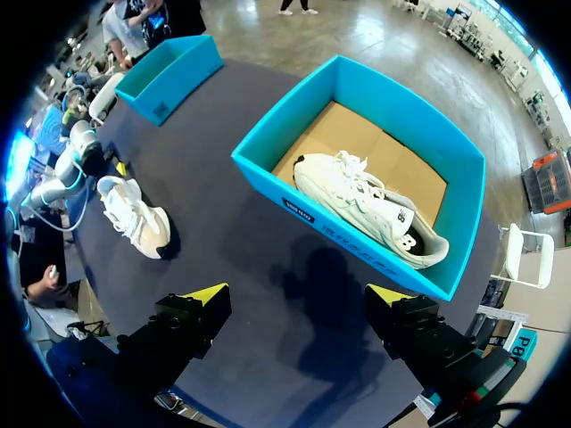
<question>Is the white shoe seen at 371,204 at less than 20 centimetres from the camera?</question>
<answer>no</answer>
<question>please estimate depth for pixel 393,271</question>
<answer>The camera is 24.9 centimetres from pixel 393,271.</answer>
<question>What distance separates pixel 365,114 from pixel 161,136?</question>
<answer>About 55.4 centimetres apart.</answer>
<question>What's the camera depth reading for pixel 365,114?</question>
<answer>Estimated at 36.9 centimetres.</answer>
<question>Say the depth of pixel 235,314.</question>
<answer>About 32.1 centimetres from the camera.</answer>
<question>So how far away from us is pixel 309,300 in this picture?</question>
<answer>Maybe 32.5 centimetres.</answer>
<question>How far off is pixel 453,241 from whoever took this picture?</question>
<answer>Estimated at 24.6 centimetres.</answer>
